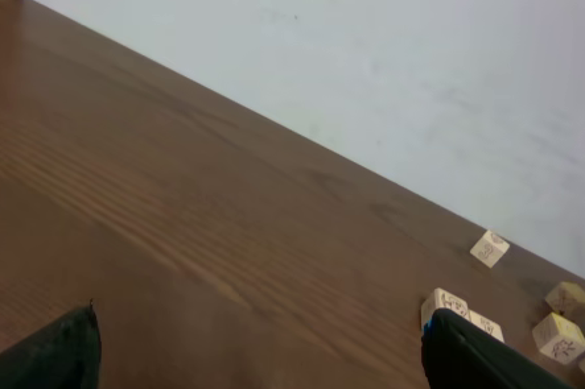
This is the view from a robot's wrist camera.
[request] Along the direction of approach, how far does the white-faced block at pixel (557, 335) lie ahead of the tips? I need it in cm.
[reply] 23.1 centimeters
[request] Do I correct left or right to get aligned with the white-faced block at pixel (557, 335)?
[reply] Right
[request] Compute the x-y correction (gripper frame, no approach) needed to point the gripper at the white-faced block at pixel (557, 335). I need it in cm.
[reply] Right by 28.4 centimeters, then down by 24.3 centimeters
